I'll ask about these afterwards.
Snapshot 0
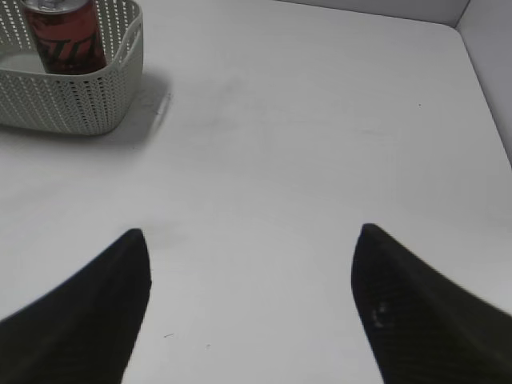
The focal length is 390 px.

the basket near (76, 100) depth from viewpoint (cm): 36
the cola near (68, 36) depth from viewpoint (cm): 33
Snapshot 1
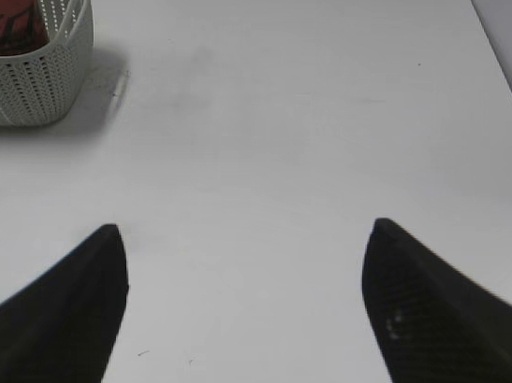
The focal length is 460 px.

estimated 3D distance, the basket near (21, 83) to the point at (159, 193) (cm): 14
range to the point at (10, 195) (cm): 36
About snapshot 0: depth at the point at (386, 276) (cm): 10
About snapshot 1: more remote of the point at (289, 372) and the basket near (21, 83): basket near (21, 83)
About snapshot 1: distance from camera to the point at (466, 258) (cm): 35
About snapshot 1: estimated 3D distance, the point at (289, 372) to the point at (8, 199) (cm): 25
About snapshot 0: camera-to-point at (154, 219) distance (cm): 36
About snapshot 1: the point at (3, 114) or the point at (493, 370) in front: point at (493, 370)
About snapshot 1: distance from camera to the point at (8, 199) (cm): 36
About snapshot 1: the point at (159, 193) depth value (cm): 37
